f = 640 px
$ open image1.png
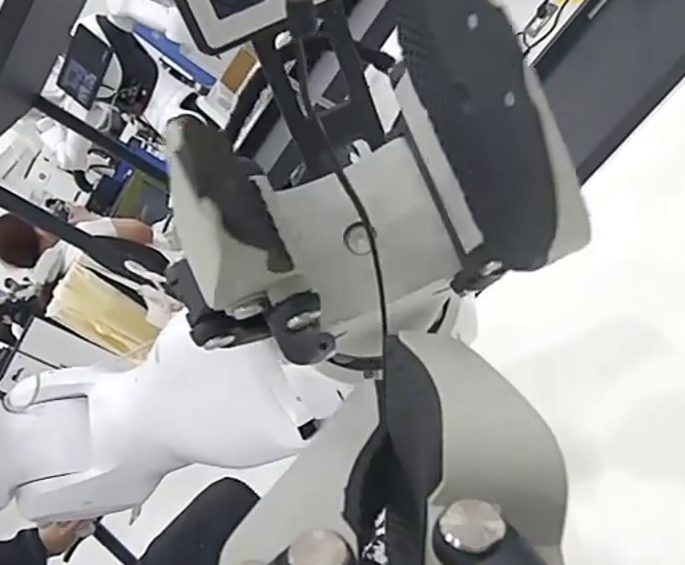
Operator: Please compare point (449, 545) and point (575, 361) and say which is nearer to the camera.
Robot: point (449, 545)
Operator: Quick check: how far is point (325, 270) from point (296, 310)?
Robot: Looks like 1.3 centimetres.
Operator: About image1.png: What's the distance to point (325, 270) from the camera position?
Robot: The depth is 16.4 centimetres.
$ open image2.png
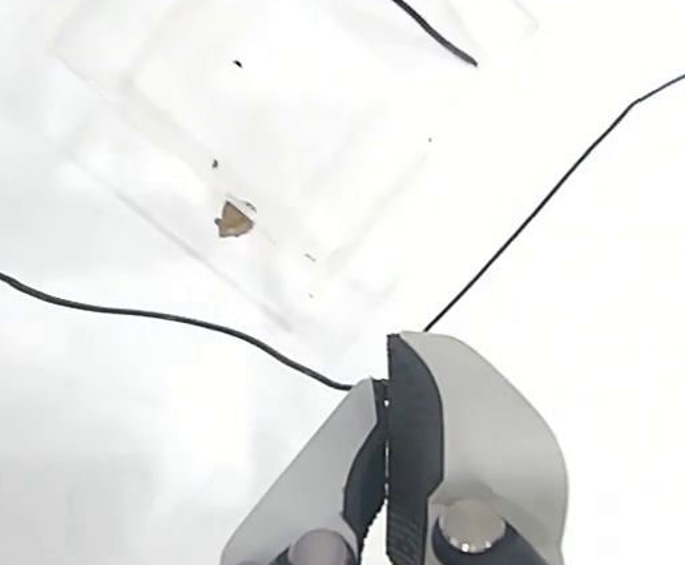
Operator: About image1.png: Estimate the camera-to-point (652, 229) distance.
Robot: Approximately 42.9 centimetres.
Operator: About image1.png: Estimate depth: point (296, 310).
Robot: 16.0 centimetres, roughly.
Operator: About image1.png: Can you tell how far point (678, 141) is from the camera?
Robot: I'd estimate 44.9 centimetres.
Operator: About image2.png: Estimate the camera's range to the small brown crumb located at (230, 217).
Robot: Roughly 21.9 centimetres.
